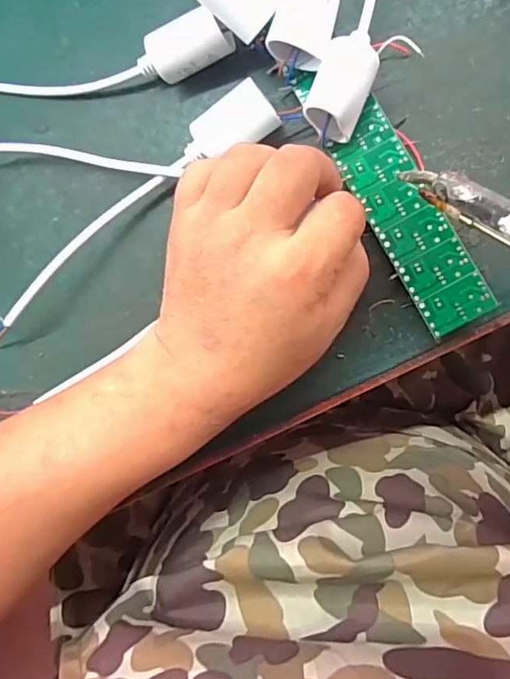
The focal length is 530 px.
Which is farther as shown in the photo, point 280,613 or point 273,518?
point 273,518

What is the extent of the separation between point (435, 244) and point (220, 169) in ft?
0.378

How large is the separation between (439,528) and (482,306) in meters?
0.118

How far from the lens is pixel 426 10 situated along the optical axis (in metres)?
0.264

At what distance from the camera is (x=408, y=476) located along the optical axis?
32.0 centimetres

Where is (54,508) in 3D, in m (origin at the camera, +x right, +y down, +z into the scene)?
(-0.082, 0.068, 0.250)

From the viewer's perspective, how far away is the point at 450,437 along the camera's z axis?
371 mm

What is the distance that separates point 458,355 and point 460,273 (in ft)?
0.566

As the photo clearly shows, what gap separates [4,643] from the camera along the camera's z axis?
42.4 cm

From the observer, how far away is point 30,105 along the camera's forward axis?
1.034ft

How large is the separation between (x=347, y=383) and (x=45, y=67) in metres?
0.259

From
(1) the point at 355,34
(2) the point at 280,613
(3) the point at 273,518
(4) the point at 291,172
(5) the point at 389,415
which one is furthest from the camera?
(5) the point at 389,415

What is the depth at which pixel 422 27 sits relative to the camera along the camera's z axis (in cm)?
26.5

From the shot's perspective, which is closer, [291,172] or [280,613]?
[291,172]

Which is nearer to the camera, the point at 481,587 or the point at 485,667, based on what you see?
the point at 485,667

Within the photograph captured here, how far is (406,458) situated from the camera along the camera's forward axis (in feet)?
1.108

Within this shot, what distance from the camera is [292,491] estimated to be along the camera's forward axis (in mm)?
321

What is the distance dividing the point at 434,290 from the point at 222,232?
11.4 cm

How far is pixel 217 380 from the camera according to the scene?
0.239m

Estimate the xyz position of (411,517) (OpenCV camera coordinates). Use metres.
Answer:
(0.083, 0.091, 0.284)

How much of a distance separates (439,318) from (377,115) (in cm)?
11.2

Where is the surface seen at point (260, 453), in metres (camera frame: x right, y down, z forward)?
(0.007, 0.074, 0.376)

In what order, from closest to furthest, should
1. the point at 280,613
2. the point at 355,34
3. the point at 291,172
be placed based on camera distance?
the point at 291,172 → the point at 355,34 → the point at 280,613
